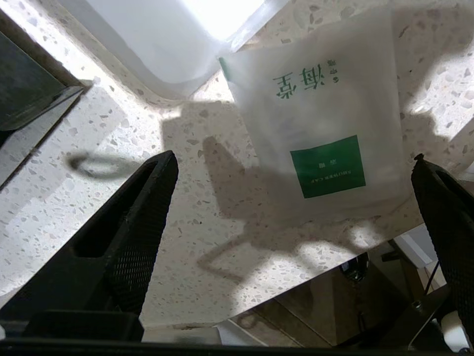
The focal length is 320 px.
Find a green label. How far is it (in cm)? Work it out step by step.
Location: (329, 164)
Edge pixels: (297, 176), (361, 160)
Apparent size = √((361 − 297)² + (176 − 160)²) = 66 px
Real size ≈ 2.9 cm
Distance = focal length × real size ÷ apparent size = 320 × 2.9 ÷ 66 = 14.1 cm
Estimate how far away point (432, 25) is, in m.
0.123
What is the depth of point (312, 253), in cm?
19.4
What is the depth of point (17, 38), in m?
0.139
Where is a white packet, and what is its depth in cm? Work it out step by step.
Location: (322, 119)
Edge pixels: (255, 150), (398, 104)
Apparent size = √((398 − 255)² + (150 − 104)²) = 150 px
Real size ≈ 6.4 cm
Distance = focal length × real size ÷ apparent size = 320 × 6.4 ÷ 150 = 13.7 cm
